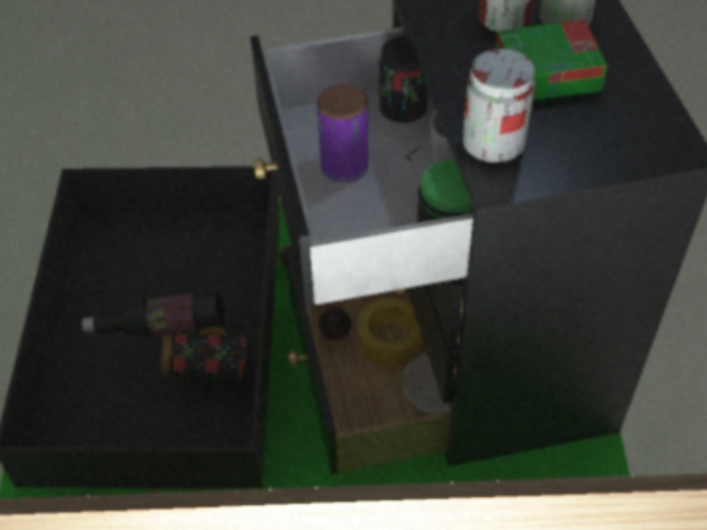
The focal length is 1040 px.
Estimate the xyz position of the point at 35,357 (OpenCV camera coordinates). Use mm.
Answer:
(-537, 156, 1728)

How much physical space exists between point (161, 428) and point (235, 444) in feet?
0.43

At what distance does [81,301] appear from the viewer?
187.3cm

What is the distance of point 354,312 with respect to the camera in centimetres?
182.9

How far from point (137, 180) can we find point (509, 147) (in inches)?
36.91

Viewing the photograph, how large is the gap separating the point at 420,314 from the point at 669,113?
49.4cm

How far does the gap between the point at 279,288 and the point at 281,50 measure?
1.866ft

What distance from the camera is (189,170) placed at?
6.298 ft

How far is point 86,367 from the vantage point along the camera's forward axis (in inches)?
70.10

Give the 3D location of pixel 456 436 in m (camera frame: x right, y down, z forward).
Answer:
(0.158, 0.262, 1.578)

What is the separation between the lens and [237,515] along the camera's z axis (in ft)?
3.58

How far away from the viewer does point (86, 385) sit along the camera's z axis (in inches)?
69.16

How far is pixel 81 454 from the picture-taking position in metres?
1.55

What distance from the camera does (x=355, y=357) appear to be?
1.77 metres

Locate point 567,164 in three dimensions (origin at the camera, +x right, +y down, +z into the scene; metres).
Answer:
(0.249, -0.117, 1.225)

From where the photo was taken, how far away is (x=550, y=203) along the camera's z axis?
3.946 ft
